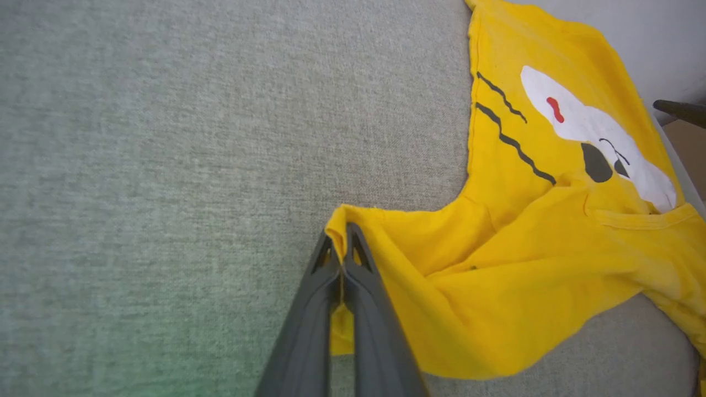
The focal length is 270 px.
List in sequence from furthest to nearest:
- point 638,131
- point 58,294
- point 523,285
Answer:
point 638,131 → point 523,285 → point 58,294

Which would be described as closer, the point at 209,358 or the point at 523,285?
the point at 209,358

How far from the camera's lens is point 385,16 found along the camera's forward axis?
0.183 m

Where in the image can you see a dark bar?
[681,111]

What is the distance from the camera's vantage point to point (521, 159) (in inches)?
6.86

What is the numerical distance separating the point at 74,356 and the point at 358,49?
0.582ft

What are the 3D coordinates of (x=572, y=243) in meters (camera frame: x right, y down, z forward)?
(0.129, 0.031, 0.154)

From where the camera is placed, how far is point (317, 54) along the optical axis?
0.144 metres

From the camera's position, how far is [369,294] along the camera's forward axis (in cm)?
6.9

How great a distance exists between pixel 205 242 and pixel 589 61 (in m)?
0.413

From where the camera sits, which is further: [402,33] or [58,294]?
[402,33]

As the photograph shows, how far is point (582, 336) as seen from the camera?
0.160 metres

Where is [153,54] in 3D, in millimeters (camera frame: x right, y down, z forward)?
(-82, -57, 110)

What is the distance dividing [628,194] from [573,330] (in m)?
0.155

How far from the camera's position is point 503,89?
197 millimetres

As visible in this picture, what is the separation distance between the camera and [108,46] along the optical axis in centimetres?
10.5

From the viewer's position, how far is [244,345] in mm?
91

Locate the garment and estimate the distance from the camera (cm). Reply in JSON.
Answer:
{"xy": [529, 248], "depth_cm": 14.0}

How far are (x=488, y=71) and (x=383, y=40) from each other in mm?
86
